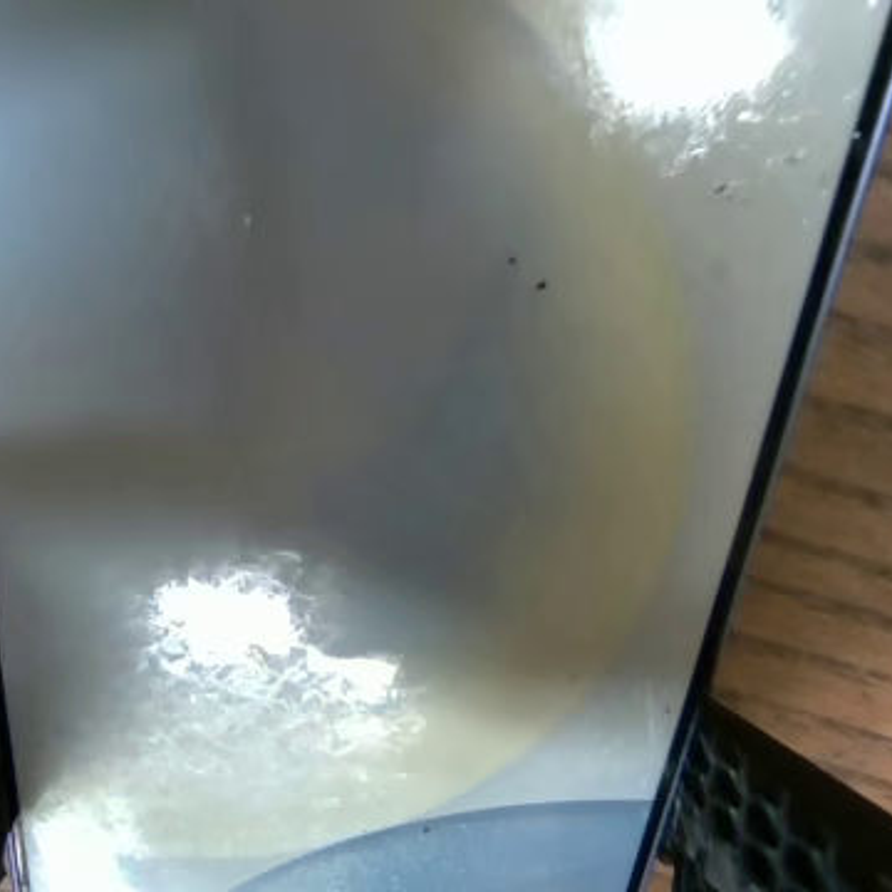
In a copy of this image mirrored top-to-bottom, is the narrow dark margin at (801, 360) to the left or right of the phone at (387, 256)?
Right.
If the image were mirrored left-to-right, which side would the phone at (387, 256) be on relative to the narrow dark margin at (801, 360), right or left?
Right.
